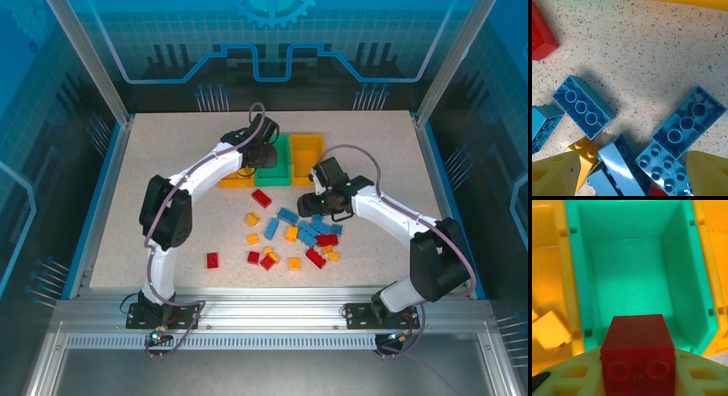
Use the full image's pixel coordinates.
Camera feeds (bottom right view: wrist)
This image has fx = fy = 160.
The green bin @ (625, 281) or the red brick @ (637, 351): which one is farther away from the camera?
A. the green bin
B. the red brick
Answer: A. the green bin
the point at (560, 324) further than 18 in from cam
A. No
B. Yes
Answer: A. No
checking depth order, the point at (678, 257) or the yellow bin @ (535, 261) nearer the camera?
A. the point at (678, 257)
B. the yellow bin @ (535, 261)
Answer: A. the point at (678, 257)
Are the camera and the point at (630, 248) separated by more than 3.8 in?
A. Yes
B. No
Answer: A. Yes
